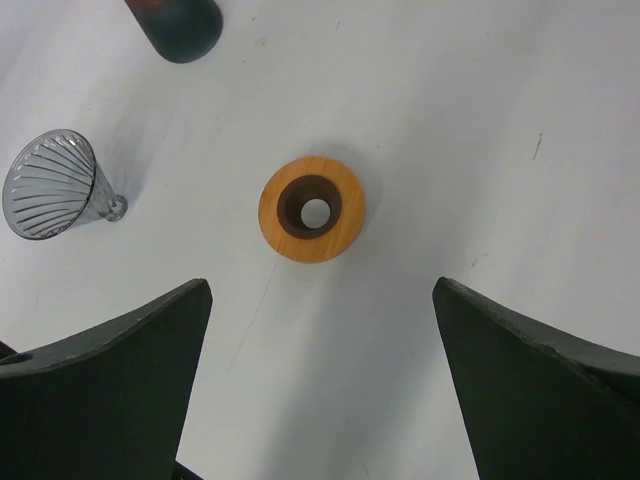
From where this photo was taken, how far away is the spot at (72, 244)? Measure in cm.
The range from the camera to the spot at (72, 244) is 44.6 centimetres.
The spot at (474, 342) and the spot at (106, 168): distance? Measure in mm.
Between the spot at (474, 342) and the spot at (106, 168), the distance is 472 millimetres.
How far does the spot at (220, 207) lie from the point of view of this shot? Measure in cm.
The spot at (220, 207) sits 40.5 centimetres from the camera.
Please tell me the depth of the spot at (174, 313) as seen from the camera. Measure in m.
Seen from the camera, the spot at (174, 313) lies at a depth of 0.116 metres.
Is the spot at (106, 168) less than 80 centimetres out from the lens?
Yes.
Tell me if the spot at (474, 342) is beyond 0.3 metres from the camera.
No.
